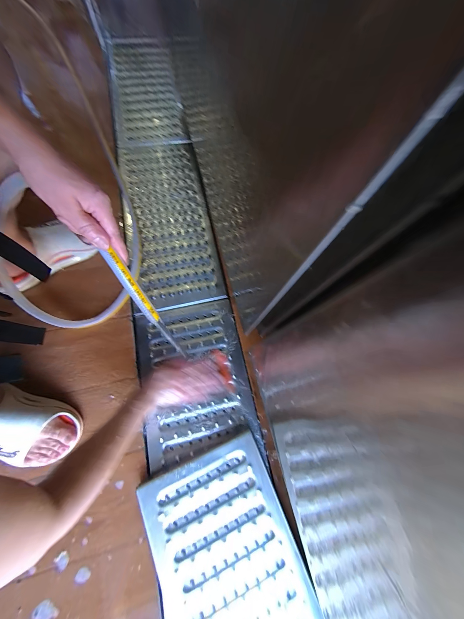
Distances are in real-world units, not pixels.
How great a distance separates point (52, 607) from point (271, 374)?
56.6cm

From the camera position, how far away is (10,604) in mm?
358

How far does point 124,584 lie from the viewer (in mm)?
373

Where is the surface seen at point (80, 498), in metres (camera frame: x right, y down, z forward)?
(-0.185, 0.230, 0.248)

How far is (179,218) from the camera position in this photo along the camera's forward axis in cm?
61.0

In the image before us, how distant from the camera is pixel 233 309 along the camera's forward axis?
21.39 inches

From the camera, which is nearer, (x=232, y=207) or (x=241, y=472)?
(x=241, y=472)

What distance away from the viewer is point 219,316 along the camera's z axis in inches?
21.12

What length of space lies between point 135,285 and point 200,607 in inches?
22.05

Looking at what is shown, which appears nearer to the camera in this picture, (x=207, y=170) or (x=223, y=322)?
(x=223, y=322)

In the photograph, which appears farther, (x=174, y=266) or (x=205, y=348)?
(x=174, y=266)

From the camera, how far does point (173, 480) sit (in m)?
0.400

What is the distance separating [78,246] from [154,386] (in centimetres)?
39.3

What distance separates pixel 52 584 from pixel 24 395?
0.341 meters

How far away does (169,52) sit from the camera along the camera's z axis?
0.741 meters

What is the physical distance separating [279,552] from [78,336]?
61.2 centimetres

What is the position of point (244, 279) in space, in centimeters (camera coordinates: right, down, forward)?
(3.5, -8.3, 57.4)

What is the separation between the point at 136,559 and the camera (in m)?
0.386

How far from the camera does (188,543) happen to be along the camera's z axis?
0.377 metres

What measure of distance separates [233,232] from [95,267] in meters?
0.390

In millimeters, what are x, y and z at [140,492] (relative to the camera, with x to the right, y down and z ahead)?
(-176, 351, 391)
